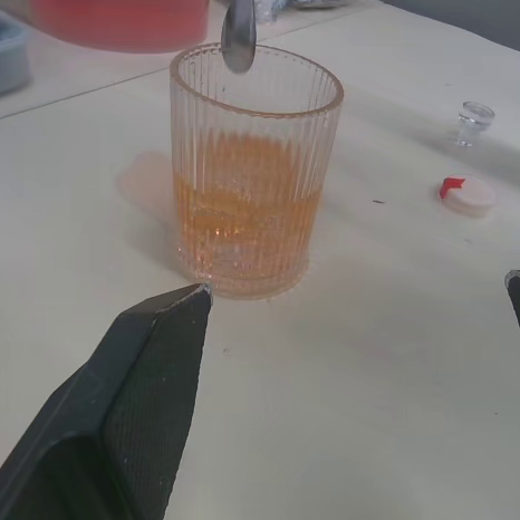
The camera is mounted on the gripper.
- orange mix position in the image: <247, 196>
